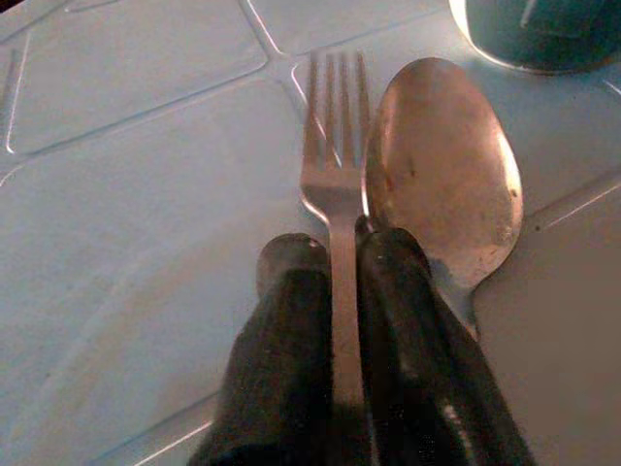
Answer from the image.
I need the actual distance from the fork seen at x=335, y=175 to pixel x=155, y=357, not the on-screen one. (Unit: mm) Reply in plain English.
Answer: Pixel x=155, y=357 lies at a distance from the fork seen at x=335, y=175 of about 68mm.
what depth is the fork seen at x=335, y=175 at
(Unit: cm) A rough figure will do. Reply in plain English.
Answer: Seen from the camera, the fork seen at x=335, y=175 lies at a depth of 11cm.
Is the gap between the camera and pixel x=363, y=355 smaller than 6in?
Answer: yep
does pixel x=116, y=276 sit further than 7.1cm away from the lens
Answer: yep
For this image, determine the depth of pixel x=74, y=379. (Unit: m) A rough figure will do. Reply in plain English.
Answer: From the viewpoint of this photo, pixel x=74, y=379 is 0.09m away.
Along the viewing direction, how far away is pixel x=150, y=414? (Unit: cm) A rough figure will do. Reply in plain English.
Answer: From the viewpoint of this photo, pixel x=150, y=414 is 9cm away.
